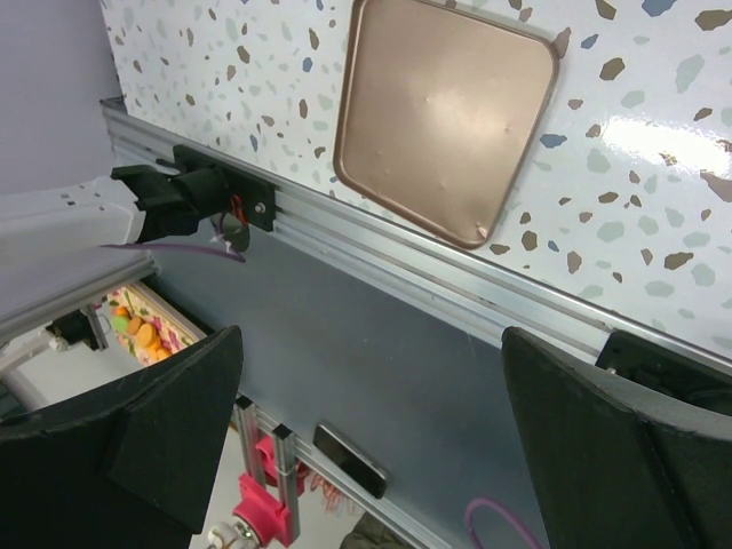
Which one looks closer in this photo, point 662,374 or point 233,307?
point 662,374

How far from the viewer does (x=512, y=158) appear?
1.209 ft

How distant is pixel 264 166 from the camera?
563mm

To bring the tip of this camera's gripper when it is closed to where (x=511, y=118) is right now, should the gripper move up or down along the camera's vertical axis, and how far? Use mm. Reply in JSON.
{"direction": "up", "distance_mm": 147}

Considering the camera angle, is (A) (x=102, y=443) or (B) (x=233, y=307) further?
(B) (x=233, y=307)

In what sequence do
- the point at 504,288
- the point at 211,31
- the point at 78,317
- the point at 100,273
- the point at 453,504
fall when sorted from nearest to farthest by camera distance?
the point at 504,288 < the point at 211,31 < the point at 453,504 < the point at 100,273 < the point at 78,317

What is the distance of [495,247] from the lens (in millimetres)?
419

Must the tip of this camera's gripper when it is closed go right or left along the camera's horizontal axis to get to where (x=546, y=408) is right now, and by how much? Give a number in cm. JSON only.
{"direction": "right", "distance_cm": 4.4}

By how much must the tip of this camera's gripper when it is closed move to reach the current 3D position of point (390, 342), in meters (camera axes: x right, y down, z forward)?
(0.021, 0.059, 0.416)

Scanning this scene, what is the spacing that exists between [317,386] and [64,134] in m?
0.563

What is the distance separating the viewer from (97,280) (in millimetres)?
830

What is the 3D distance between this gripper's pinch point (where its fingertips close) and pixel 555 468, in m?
0.068

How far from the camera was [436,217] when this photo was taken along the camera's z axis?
1.446ft

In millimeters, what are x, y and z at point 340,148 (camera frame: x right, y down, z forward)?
(-36, -140, 471)

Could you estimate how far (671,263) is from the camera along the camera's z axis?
13.21 inches

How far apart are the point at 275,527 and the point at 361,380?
0.605 metres

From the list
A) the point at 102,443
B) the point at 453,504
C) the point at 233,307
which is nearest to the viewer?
the point at 102,443

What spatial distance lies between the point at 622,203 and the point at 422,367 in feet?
0.979

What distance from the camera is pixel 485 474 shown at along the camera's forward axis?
568 millimetres

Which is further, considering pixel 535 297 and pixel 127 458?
pixel 535 297

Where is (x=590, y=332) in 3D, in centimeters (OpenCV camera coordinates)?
(19.2, 4.5, 39.9)

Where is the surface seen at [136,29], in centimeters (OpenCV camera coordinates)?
(-31.8, -33.7, 59.3)

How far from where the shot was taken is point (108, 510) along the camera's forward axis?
7.5 cm

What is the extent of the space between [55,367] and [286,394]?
1314 millimetres

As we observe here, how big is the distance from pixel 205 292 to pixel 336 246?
14.90 inches

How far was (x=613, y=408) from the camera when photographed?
80 millimetres

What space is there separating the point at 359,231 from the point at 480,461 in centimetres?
32.4
